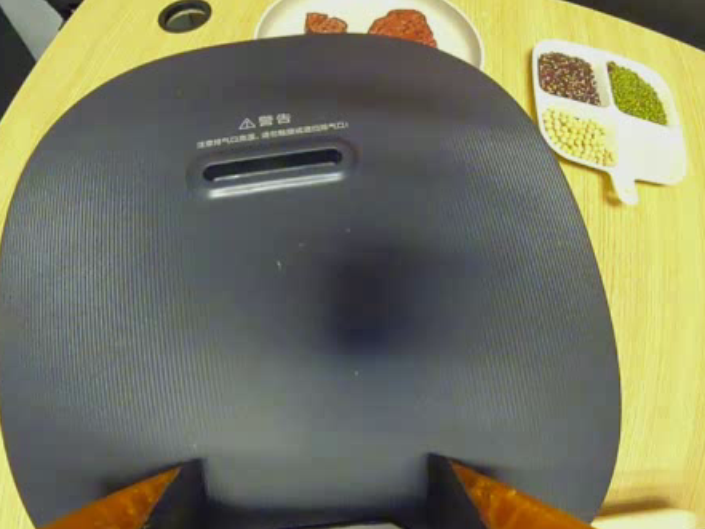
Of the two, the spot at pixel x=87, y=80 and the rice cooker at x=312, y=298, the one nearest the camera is the rice cooker at x=312, y=298.
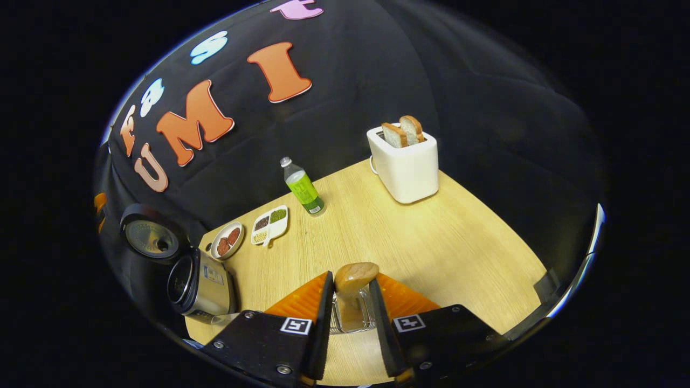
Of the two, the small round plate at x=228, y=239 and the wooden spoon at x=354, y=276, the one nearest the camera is the wooden spoon.
